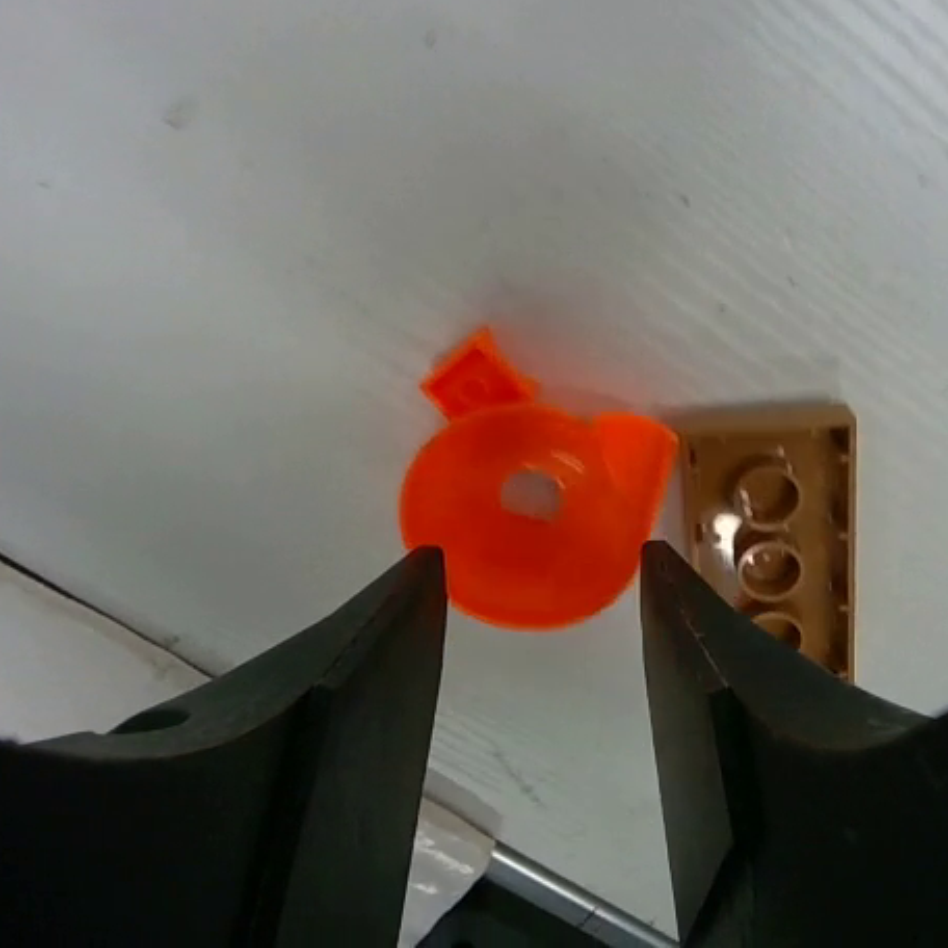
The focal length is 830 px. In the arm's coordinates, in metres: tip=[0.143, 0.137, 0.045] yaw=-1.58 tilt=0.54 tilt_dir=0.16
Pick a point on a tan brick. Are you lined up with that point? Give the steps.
Tan brick: at (776, 543)
Where the gripper would land: (555, 515)
Offset right in the image ≈ 0.045 m
Offset up in the image ≈ -0.005 m
Image right, in the arm's axes = (cos(yaw), sin(yaw)) = (cos(-1.58), sin(-1.58)) = (-0.009, -1.000)
Image up, in the arm's axes = (-sin(yaw), cos(yaw)) = (1.000, -0.009)
Move = offset right · image right + offset up · image up = 0.045 · (-0.009, -1.000) + (-0.005) · (1.000, -0.009) = (-0.005, -0.045) m
Target = tip + move = (0.143, 0.137) + (-0.005, -0.045) = (0.138, 0.092) m
Length of the move = √((-0.005)² + (-0.045)²) = 0.045 m
Lined up (within 0.02 m)? 0.045 ≥ 0.02, so no
